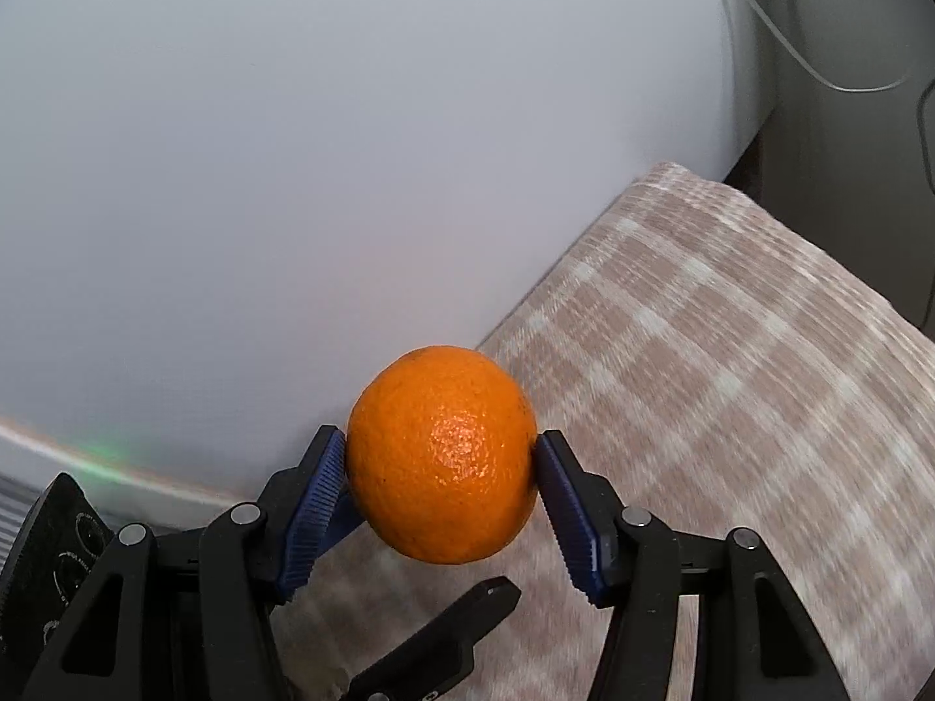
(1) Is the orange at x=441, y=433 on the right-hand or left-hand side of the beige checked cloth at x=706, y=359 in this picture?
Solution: left
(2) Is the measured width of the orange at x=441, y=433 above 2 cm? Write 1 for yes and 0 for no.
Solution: 1
